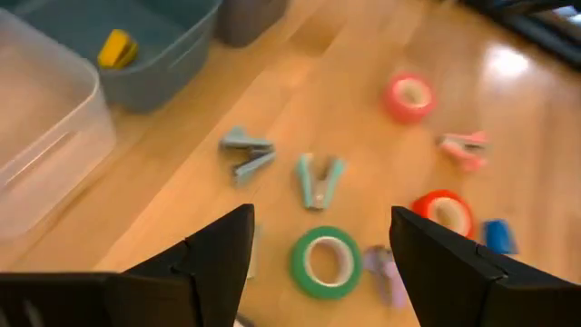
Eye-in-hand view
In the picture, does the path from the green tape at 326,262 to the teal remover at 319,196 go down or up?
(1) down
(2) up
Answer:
2
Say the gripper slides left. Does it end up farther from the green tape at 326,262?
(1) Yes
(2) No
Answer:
1
